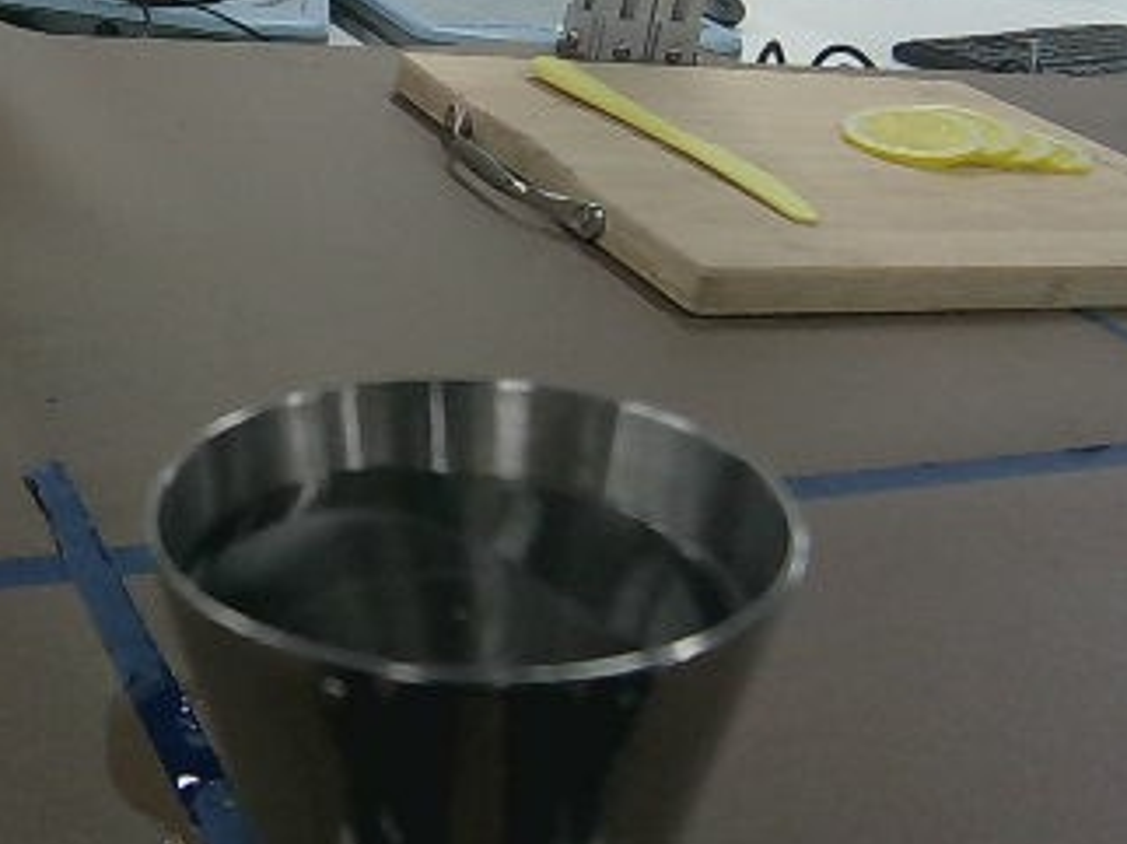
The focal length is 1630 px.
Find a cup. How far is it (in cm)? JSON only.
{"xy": [470, 604], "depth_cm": 20.1}
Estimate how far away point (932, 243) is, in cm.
58.4
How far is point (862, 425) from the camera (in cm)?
47.2
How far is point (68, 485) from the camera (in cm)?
37.4
